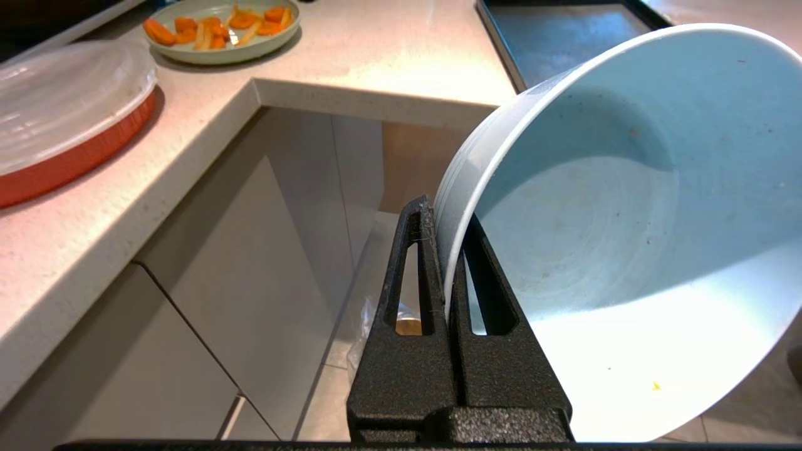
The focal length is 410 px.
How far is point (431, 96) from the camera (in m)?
0.454
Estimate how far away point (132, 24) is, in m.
0.573
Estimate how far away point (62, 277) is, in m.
0.283
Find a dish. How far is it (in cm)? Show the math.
Pixel: (202, 32)
Endpoints: (145, 32), (296, 32)
Span in the image = 296 − 145 = 151 px
Actual span ≈ 18.2 cm
Distance from the camera = focal length × actual span ÷ span in the image = 410 × 18.2 ÷ 151 = 49.4 cm
